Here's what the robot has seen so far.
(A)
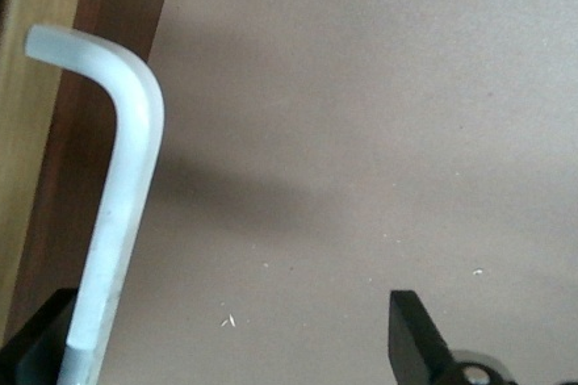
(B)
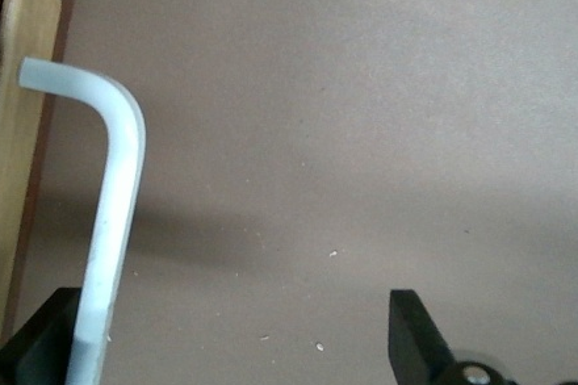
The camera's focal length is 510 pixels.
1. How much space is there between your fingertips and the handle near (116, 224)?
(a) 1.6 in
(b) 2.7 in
(b) 2.7 in
